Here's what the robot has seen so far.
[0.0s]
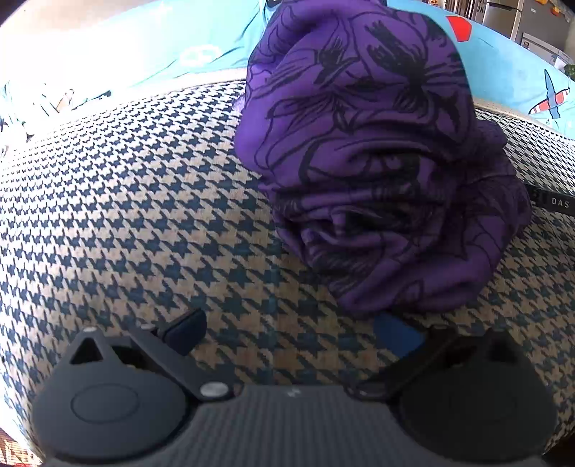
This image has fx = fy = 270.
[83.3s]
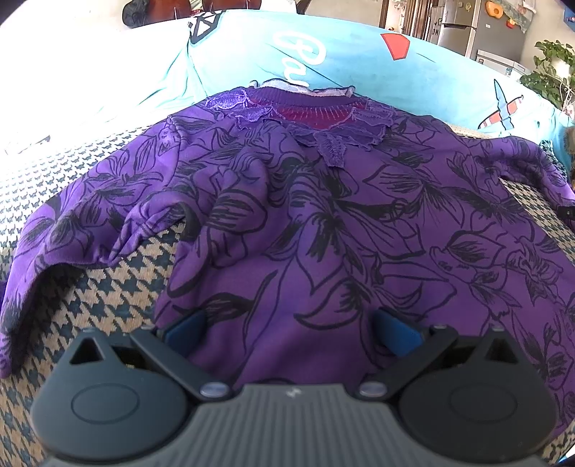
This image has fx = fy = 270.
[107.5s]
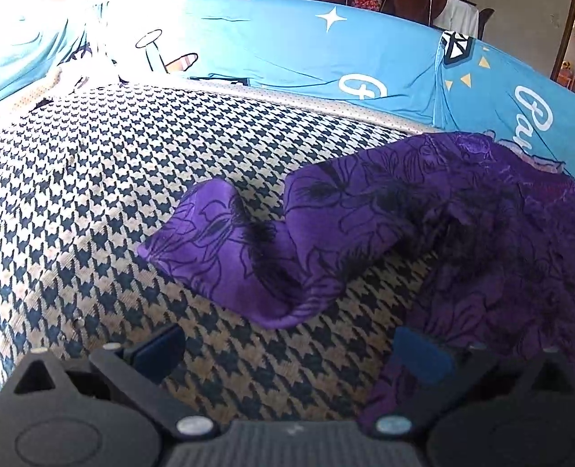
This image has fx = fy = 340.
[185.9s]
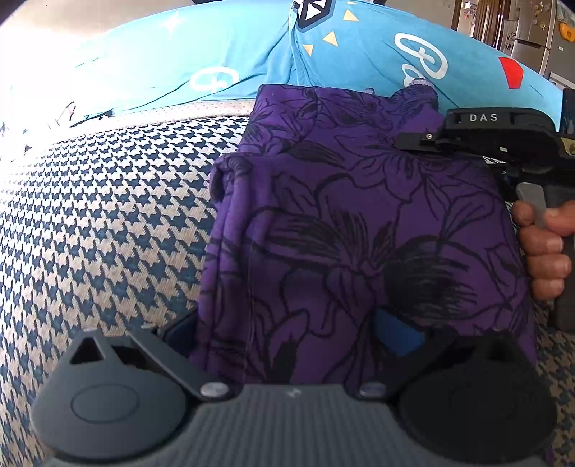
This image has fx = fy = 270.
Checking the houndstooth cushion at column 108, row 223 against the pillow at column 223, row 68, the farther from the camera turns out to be the pillow.
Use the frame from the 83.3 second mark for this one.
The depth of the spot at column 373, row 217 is 205 millimeters.
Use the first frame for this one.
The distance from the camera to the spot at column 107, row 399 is 45 millimeters.
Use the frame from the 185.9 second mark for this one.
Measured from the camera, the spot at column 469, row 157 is 162 millimeters away.
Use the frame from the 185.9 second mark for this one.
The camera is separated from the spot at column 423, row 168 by 156 millimeters.
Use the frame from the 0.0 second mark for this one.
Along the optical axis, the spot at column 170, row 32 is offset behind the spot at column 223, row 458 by 500 millimeters.
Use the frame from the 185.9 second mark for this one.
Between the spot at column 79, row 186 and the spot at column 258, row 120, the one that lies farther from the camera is the spot at column 79, row 186.
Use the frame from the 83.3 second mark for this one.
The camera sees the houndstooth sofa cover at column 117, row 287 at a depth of 168 millimeters.
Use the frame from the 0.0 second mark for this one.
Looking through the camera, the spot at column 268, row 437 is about 44 millimeters away.
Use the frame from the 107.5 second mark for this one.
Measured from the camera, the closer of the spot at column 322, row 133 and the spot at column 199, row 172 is the spot at column 199, row 172.
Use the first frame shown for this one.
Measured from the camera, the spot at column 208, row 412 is 50 millimeters away.
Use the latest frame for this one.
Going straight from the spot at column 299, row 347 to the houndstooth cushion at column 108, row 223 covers 183 millimeters.
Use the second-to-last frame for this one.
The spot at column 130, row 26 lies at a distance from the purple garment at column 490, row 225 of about 710 millimeters.
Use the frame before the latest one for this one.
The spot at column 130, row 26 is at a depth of 537 millimeters.
